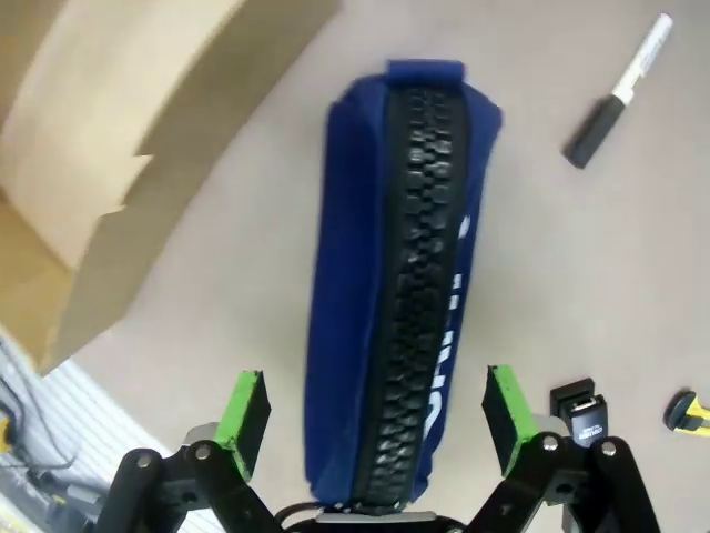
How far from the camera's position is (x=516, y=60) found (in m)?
0.184

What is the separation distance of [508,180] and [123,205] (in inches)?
7.50

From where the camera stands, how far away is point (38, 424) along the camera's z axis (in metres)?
0.458

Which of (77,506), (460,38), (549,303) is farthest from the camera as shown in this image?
(77,506)

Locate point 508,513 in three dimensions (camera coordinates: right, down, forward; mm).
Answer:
(34, 53, 73)

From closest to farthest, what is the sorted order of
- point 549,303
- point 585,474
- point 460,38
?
point 585,474 → point 460,38 → point 549,303

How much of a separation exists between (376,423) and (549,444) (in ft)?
0.225

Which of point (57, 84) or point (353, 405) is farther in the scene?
point (57, 84)

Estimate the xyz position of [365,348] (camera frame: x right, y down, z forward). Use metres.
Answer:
(0.004, 0.026, 0.142)

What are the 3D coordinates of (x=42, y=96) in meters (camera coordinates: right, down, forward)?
(-0.222, -0.126, 0.199)

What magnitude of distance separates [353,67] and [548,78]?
10.9 cm

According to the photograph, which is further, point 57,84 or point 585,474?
point 57,84

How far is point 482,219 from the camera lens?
0.686ft

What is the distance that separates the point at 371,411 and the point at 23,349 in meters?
0.177

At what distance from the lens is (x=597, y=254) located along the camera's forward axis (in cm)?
21.0

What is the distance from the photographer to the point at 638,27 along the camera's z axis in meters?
0.168

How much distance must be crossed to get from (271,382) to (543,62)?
0.825 feet

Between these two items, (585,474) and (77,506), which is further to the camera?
(77,506)

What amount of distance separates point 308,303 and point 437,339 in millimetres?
107

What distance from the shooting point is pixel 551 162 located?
0.650 ft

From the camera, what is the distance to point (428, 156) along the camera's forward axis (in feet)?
0.411

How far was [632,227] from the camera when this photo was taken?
0.667ft

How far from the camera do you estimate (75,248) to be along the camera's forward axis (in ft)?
0.742
